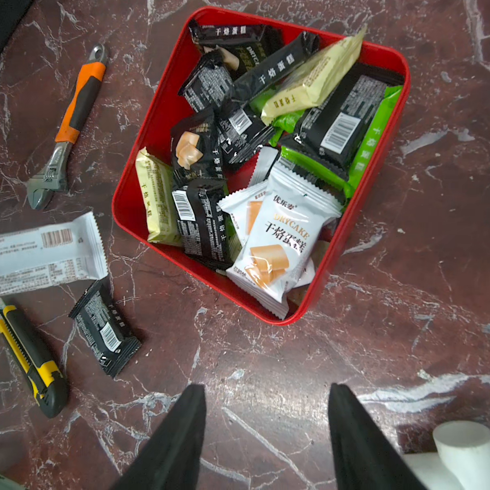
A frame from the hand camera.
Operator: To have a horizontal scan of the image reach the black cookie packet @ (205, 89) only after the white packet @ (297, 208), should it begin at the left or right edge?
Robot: right
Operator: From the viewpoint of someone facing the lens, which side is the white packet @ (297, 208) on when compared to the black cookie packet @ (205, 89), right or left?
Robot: left
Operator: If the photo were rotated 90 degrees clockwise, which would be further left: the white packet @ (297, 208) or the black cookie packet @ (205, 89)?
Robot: the white packet
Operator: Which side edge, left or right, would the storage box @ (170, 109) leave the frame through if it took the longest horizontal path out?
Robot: right
